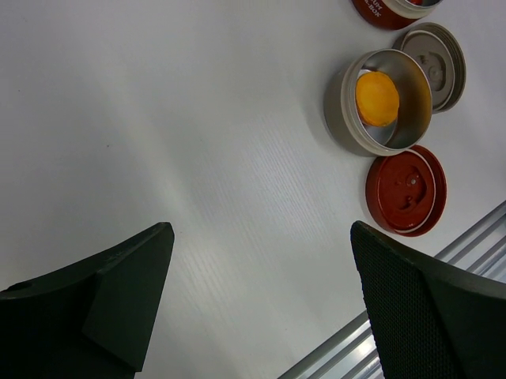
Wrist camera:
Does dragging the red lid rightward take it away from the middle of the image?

Yes

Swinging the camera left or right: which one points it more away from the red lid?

Left

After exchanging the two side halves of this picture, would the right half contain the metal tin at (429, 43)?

No

